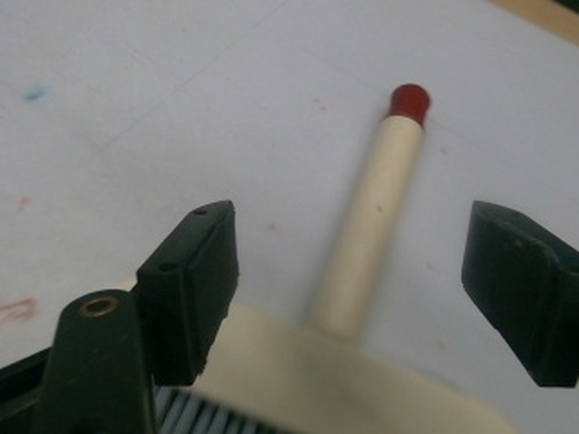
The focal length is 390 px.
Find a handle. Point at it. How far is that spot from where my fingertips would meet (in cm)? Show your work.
Where the fingertips would meet: at (350, 239), depth ≈ 11.2 cm
Handle: at (344, 293), depth ≈ 16.2 cm
Ahead = object depth − fingertip depth = 16.2 − 11.2 = 5.0 cm
Right of the fingertips ≈ 0.2 cm
Down from the fingertips ≈ 2.5 cm
Total distance = √(ahead² + right² + down²) = √(5.0² + 0.2² + 2.5²) = 5.6 cm
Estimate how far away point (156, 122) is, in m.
0.193
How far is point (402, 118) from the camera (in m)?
0.214
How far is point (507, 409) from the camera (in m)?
0.160
